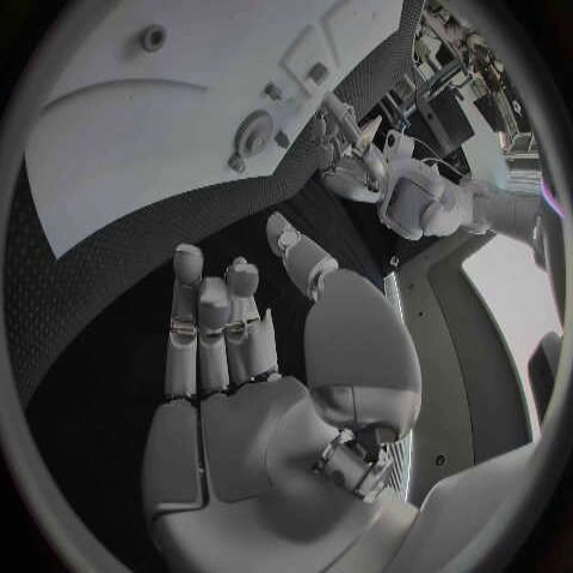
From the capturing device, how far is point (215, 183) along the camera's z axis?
0.683 feet

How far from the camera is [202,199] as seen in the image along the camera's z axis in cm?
21.9

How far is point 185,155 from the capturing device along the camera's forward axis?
0.129 metres

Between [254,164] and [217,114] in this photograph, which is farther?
[254,164]

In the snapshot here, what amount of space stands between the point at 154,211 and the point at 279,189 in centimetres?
41.0

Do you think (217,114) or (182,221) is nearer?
(217,114)

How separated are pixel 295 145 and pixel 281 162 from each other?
4.8 centimetres

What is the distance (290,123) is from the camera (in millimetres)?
223

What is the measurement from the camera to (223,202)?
0.281 m

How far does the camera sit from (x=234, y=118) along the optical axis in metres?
0.139

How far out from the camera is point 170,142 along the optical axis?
0.101 metres

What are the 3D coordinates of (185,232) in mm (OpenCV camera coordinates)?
(-167, -76, 243)

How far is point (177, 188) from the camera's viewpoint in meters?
0.152

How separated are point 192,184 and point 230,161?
58 millimetres

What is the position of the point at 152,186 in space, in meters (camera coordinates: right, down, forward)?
(-0.132, -0.081, 0.119)

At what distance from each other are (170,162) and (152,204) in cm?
4.9

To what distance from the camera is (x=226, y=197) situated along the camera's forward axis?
0.277 m

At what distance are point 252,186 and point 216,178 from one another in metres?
0.141

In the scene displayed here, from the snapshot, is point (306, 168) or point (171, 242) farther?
point (306, 168)

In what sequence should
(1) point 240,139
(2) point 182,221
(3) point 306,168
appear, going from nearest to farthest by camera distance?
(1) point 240,139 → (2) point 182,221 → (3) point 306,168

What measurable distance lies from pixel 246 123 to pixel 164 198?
4.73 inches

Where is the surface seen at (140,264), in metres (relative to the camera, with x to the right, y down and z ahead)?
(-0.212, -0.026, 0.183)

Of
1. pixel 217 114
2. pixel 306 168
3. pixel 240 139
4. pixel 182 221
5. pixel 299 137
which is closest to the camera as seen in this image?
pixel 217 114
